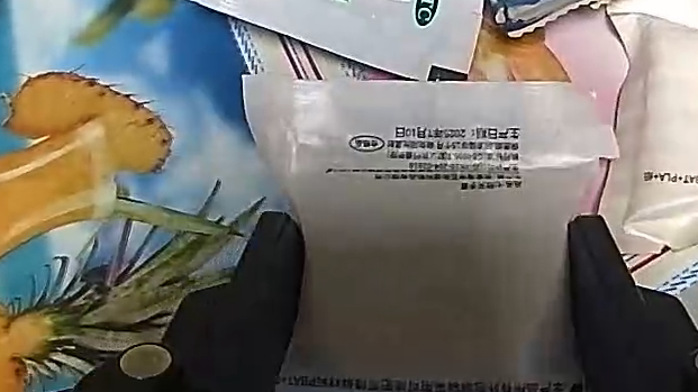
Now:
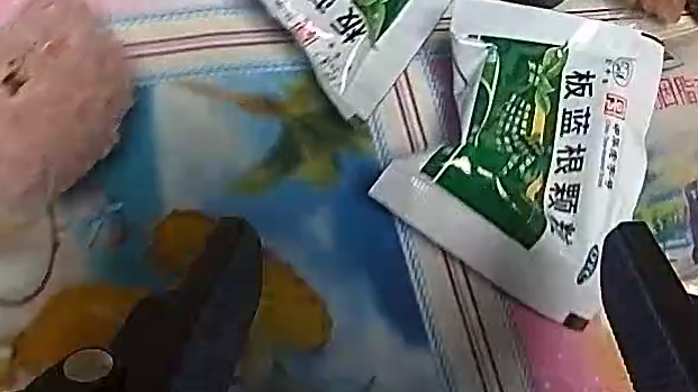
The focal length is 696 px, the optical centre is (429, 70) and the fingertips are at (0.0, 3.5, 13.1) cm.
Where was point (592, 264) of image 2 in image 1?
out of view
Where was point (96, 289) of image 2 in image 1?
out of view
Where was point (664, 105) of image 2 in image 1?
out of view
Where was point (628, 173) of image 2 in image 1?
out of view
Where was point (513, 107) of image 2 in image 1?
out of view
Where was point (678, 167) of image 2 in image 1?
out of view
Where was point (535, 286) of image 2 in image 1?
[375, 42]
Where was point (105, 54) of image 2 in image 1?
out of view
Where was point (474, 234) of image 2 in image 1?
[295, 5]
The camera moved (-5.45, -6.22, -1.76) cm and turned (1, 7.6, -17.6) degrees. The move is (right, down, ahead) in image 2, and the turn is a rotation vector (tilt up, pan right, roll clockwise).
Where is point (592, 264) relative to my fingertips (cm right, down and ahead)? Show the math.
In image 1: out of view, so can't triangulate
Estimated depth ~ 16.2 cm
Right of the camera ~ 4.0 cm
Down from the camera ~ 4.8 cm
From the fingertips = (right, down, depth) - fingertips = (4.0, 4.8, 16.2) - (0.0, 3.5, 13.1) = (4.0, 1.3, 3.1) cm
Between the fingers? no
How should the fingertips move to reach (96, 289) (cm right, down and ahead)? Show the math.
In image 1: out of view, so can't triangulate
Estimated depth ~ 14.0 cm
Right of the camera ~ -7.6 cm
Down from the camera ~ 5.0 cm
From the fingertips = (right, down, depth) - fingertips = (-7.6, 5.0, 14.0) - (0.0, 3.5, 13.1) = (-7.6, 1.5, 0.9) cm
Between the fingers? no
